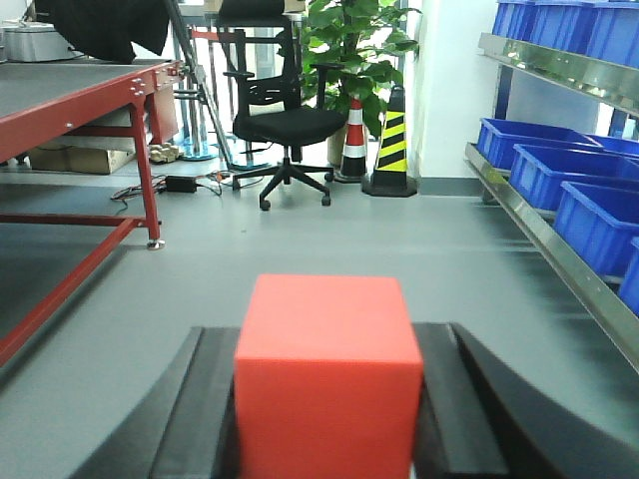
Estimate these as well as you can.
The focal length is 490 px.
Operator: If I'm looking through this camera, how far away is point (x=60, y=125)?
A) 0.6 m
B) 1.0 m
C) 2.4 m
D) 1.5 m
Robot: D
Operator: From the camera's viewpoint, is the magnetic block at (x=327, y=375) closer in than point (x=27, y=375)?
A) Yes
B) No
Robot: A
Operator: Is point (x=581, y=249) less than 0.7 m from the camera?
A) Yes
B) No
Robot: B
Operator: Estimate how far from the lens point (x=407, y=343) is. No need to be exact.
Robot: 0.1 m.
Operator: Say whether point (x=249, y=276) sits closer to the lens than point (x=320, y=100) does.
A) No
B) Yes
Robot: B
